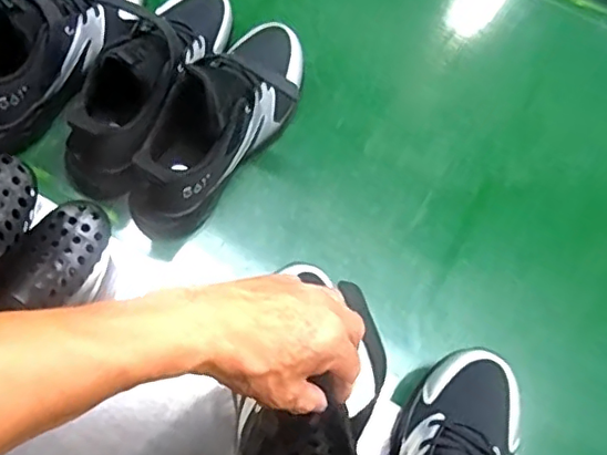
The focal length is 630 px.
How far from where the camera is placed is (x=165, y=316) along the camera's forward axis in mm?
352

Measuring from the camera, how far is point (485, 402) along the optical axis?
56.5cm

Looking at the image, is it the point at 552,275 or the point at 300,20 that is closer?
the point at 552,275

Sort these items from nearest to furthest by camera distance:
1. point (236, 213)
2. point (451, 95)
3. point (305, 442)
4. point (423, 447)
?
1. point (305, 442)
2. point (423, 447)
3. point (236, 213)
4. point (451, 95)

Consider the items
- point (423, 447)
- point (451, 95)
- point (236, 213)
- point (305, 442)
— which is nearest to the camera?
point (305, 442)

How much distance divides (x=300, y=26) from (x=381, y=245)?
0.281 m

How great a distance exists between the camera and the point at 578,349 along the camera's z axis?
2.181 ft

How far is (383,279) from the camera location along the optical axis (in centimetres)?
67.1

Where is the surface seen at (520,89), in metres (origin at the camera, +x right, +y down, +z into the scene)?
(0.243, -0.158, 0.763)

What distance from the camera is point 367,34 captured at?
0.756 metres

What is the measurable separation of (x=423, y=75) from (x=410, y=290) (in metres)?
0.251

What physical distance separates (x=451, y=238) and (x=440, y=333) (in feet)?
0.332

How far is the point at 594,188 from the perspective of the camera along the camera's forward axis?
0.736m

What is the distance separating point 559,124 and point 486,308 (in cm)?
23.9

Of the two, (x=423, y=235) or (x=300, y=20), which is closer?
(x=423, y=235)

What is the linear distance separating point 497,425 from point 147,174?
366 millimetres

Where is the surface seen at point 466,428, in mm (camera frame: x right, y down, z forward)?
(129, 162, 536)

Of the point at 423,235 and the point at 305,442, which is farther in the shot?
the point at 423,235

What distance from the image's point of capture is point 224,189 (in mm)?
670

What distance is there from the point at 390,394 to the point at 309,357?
0.988 ft

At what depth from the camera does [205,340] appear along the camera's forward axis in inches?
14.01

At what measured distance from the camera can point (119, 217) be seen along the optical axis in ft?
2.137

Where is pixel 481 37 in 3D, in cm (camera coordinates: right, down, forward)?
(20.2, -22.1, 76.7)
